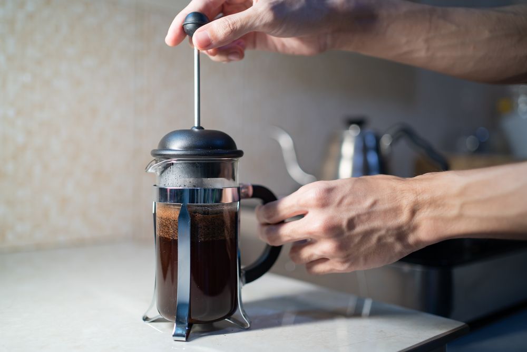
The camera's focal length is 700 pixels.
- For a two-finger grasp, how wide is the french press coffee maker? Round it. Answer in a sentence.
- The french press coffee maker has a width of 4 inches.
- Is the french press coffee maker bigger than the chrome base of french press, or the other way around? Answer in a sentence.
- When the french press coffee maker is compared to the chrome base of french press, the one with the greater longest dimension is the french press coffee maker.
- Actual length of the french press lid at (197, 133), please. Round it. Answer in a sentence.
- At its longest, the french press lid at (197, 133) measures roughly 5 inches.
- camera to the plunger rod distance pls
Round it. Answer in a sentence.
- Seen from the camera, the plunger rod lies at a depth of 25 inches.
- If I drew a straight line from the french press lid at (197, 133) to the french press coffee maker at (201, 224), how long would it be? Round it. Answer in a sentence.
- The distance separating the french press lid at (197, 133) and the french press coffee maker at (201, 224) is roughly 3 inches.
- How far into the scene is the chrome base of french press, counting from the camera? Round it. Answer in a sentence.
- The z-distance from the camera to the chrome base of french press is 23 inches.
